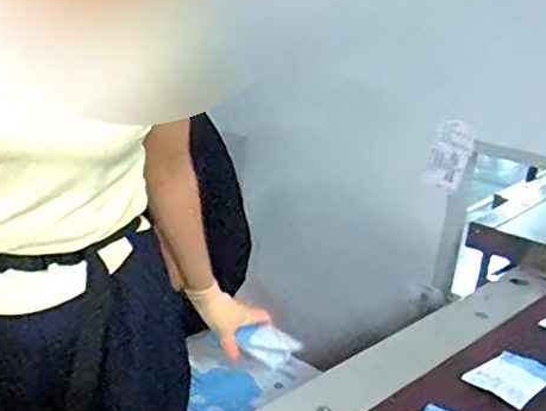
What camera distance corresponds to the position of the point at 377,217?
1.538 m

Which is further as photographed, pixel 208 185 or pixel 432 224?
pixel 208 185

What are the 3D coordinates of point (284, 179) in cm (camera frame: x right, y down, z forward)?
(2.8, -5.8, 159.0)

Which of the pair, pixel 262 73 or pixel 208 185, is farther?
pixel 208 185

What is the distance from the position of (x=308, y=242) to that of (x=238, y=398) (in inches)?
20.10

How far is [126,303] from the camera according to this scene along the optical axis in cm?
85.5

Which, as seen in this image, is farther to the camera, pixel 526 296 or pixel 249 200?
pixel 249 200

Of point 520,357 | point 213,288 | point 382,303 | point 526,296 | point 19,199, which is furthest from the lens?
point 382,303

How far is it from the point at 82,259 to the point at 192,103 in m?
0.776

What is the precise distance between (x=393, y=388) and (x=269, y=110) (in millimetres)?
739

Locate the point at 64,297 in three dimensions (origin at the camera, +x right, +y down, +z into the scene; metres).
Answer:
(-0.245, 0.108, 0.809)

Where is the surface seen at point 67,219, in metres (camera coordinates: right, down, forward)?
(-0.230, 0.017, 0.775)

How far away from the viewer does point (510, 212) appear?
2475 millimetres

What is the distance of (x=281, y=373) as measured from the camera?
1.299m

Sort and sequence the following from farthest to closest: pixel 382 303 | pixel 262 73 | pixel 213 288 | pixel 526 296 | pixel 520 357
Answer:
pixel 382 303 → pixel 262 73 → pixel 526 296 → pixel 213 288 → pixel 520 357

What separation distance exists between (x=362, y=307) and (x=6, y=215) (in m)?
1.080

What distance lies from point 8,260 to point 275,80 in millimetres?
788

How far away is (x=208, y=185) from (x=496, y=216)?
1.330 m

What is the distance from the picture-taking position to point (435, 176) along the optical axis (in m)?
1.510

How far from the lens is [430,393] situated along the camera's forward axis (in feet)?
2.879

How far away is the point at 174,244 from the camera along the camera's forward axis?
42.09 inches

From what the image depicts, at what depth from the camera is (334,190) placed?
61.03 inches

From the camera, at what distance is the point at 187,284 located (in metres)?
1.092
